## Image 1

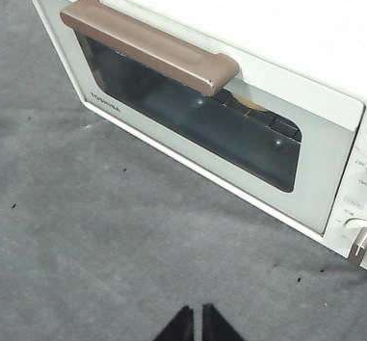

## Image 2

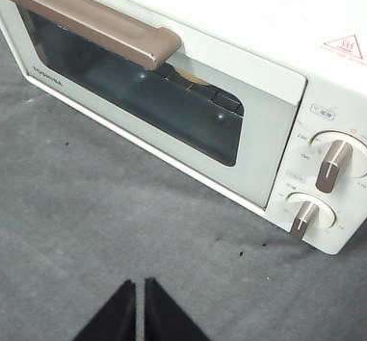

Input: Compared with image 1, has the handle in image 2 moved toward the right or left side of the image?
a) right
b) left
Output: b
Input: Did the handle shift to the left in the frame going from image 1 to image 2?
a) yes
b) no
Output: a
